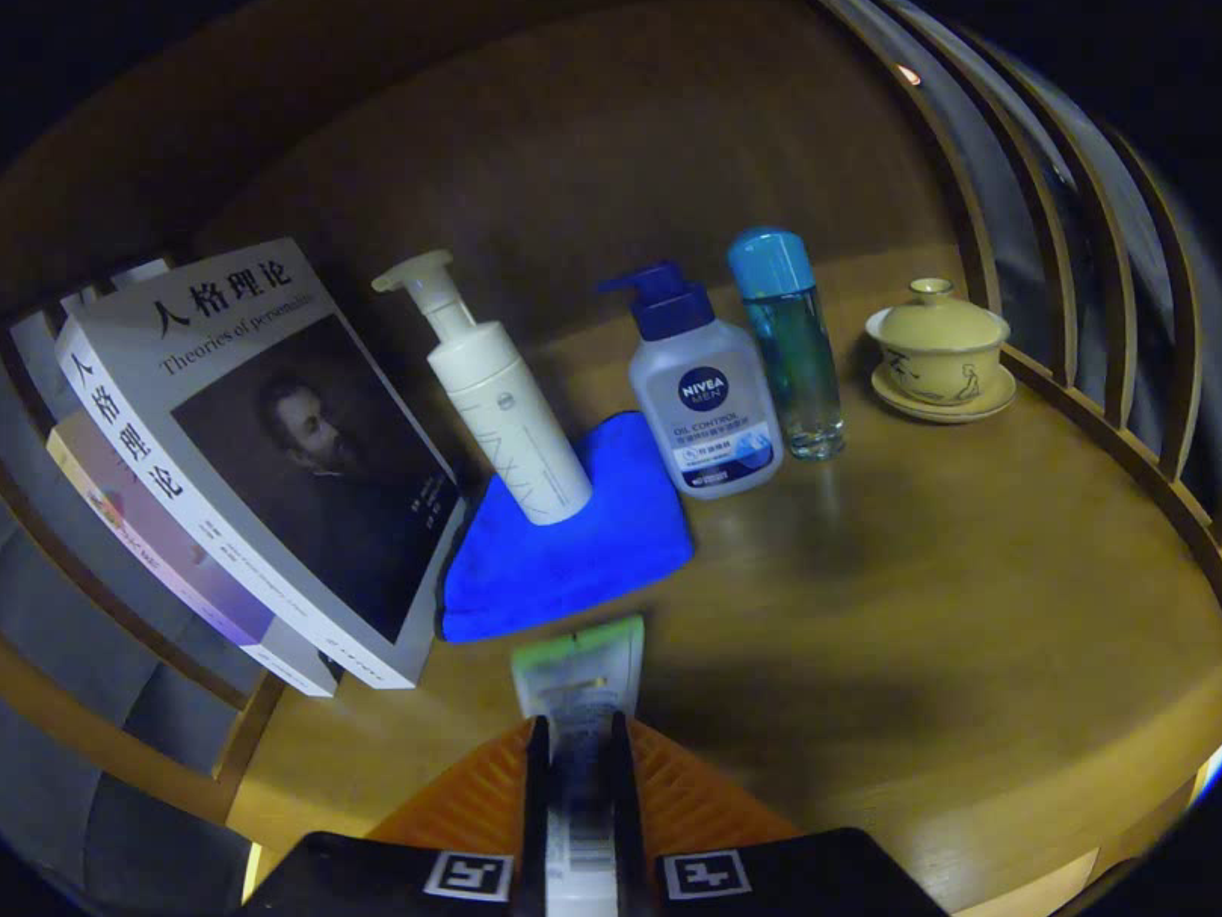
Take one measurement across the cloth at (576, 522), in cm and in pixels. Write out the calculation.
True span ≈ 13.0 cm
Edges: (446, 577), (672, 482)
Span in pixels = sqrt((672 - 446)^2 + (577 - 482)^2) = 245 px
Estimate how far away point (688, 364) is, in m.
0.196
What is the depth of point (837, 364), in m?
0.287
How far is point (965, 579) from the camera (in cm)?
15.4
